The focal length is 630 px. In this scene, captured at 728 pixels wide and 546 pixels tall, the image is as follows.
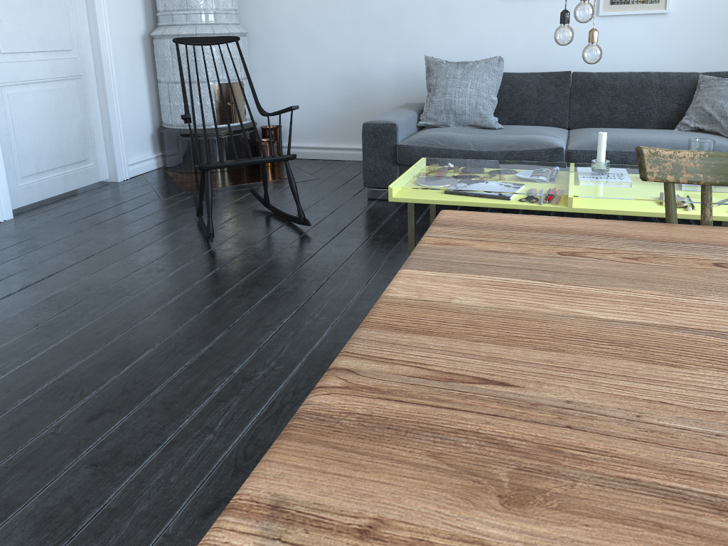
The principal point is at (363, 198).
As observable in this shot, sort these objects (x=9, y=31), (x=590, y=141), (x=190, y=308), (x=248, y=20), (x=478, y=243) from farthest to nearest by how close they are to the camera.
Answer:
(x=248, y=20) > (x=9, y=31) > (x=590, y=141) > (x=190, y=308) > (x=478, y=243)

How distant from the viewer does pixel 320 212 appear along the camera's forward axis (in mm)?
3634

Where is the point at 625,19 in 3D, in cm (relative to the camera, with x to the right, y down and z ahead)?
(175, -120, 420)

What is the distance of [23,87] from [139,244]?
1475mm

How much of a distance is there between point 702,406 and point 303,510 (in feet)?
1.05

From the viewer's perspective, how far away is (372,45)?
4792 millimetres

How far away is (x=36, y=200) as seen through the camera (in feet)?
12.9

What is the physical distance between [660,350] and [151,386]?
5.36ft

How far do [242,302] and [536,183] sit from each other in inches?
337

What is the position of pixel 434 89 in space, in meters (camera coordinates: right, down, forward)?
(0.46, -0.71, 4.08)

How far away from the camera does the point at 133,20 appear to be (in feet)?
15.2

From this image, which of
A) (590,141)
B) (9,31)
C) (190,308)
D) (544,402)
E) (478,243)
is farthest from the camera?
(9,31)

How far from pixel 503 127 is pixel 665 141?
958 millimetres

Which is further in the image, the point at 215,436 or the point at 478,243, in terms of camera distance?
the point at 215,436

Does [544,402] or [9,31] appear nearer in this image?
[544,402]

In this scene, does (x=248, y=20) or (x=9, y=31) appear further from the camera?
(x=248, y=20)

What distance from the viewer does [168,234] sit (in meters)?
3.31

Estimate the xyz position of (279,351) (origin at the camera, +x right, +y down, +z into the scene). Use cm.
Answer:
(-28, 50, 205)

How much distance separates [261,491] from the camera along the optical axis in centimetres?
41

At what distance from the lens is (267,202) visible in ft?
12.0

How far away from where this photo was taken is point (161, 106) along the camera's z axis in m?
4.87

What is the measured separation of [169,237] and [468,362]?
2.90m

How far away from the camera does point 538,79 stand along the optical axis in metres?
4.12
